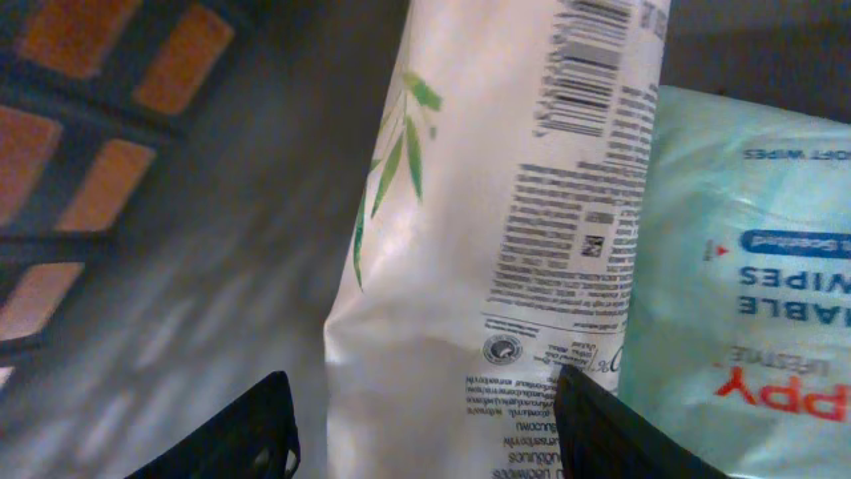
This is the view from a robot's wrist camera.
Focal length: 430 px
> How far off are the gripper fingertips from the white packet seen at 519,252, in cm?
3.8 centimetres.
